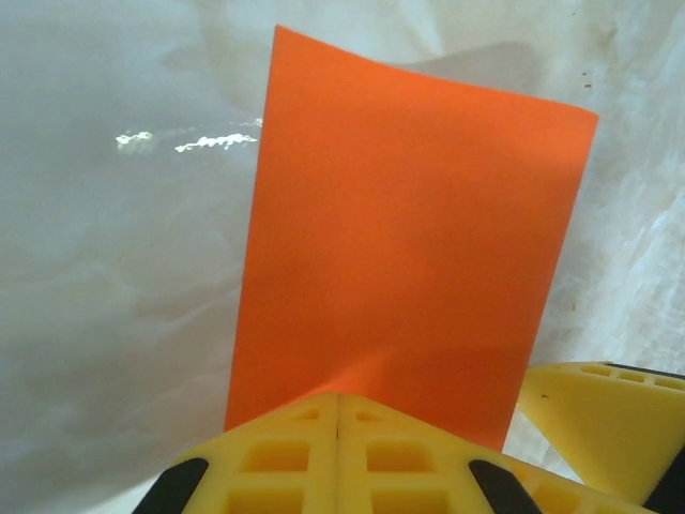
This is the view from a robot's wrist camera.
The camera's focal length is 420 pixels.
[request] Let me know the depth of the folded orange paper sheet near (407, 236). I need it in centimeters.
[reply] 10.9 centimeters
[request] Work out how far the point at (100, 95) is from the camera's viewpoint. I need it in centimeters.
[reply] 6.3 centimeters
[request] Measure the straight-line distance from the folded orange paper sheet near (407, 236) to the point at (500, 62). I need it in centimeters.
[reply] 5.3 centimeters
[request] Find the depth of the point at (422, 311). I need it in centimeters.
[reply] 12.1 centimeters
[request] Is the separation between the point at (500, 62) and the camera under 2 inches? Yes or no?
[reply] no
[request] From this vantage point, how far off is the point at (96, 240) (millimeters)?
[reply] 68 millimeters
